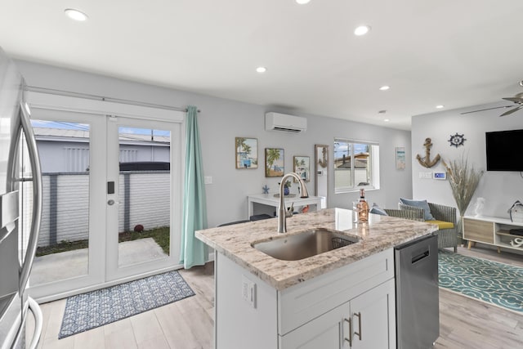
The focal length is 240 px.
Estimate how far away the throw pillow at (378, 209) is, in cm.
317.3
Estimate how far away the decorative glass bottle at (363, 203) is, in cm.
187.9
